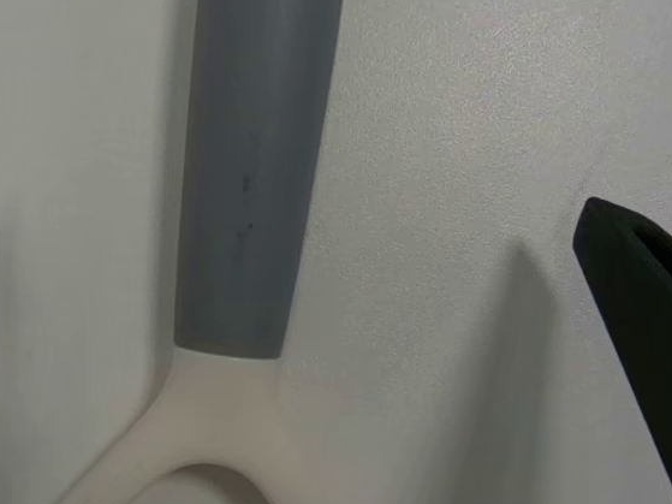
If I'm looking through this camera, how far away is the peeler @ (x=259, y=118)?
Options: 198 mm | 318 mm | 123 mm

123 mm

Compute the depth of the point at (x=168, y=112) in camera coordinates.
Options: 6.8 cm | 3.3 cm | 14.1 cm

14.1 cm

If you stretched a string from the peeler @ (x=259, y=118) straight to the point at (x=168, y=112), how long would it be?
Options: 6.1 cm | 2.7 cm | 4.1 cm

2.7 cm

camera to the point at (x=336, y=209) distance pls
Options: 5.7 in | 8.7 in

5.7 in

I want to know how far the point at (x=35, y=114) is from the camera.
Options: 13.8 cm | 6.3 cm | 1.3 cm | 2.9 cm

13.8 cm

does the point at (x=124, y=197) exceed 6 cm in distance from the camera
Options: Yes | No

Yes

